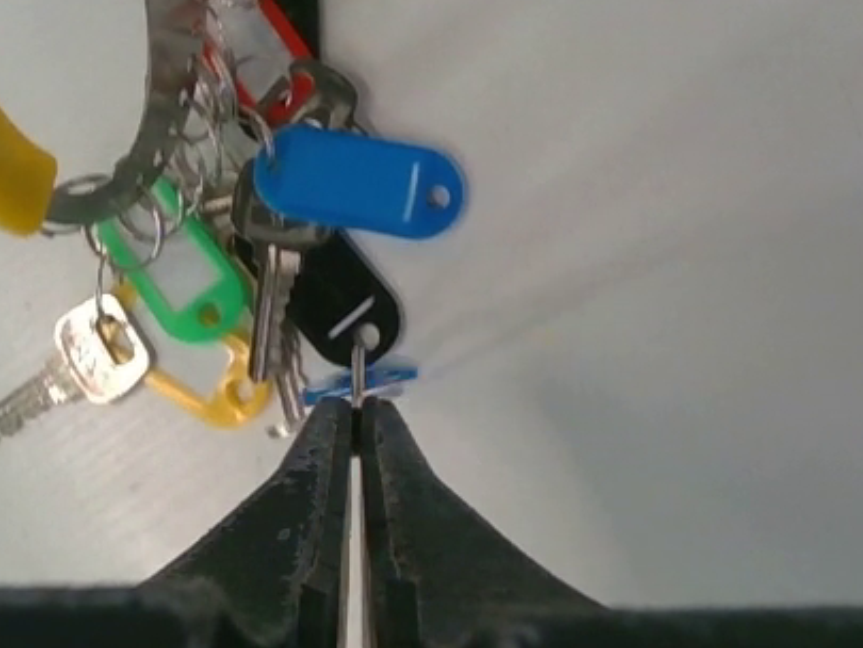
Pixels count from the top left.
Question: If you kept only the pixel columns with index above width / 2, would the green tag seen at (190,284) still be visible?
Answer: No.

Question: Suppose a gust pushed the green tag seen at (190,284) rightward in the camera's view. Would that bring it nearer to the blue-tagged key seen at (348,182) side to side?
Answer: Yes.

